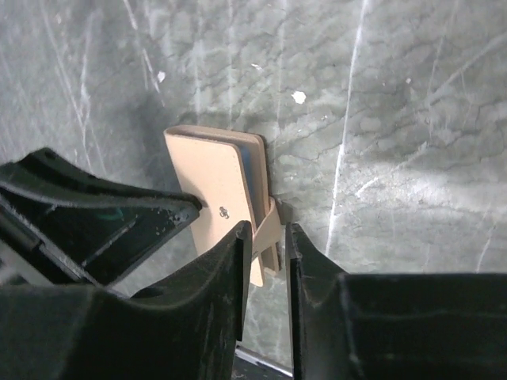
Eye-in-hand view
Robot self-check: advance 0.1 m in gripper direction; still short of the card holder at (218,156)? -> Nope
